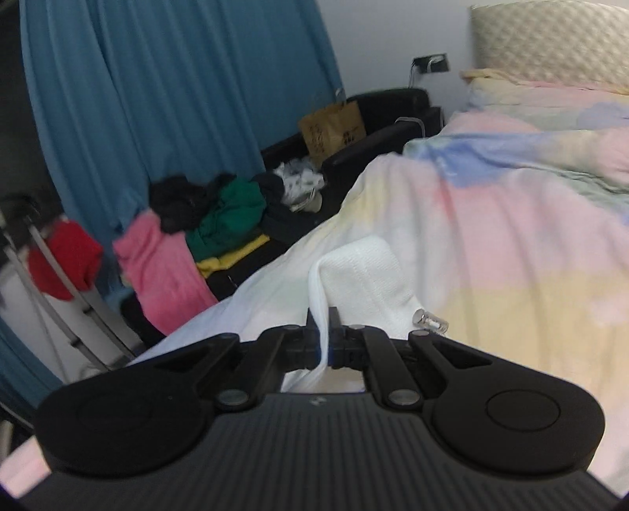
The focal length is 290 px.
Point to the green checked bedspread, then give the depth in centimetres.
I can't spot any green checked bedspread.

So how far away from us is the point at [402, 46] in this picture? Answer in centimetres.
117.6 cm.

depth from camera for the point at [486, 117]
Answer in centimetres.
66.9 cm.

